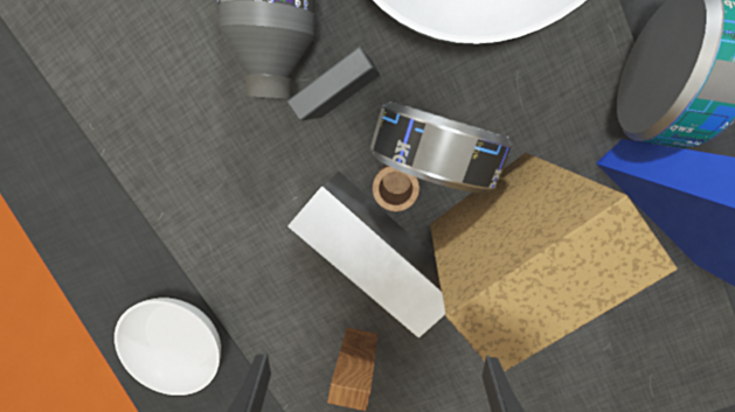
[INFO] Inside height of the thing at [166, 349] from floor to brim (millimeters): 22
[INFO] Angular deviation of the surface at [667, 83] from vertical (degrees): 0
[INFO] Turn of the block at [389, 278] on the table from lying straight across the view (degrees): 42
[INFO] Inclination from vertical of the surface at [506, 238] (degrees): 0
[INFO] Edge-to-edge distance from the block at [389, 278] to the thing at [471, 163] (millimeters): 34
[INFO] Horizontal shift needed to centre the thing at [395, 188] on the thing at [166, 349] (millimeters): 240
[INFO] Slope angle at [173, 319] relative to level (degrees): 0
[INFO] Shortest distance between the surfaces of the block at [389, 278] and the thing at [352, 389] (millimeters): 49
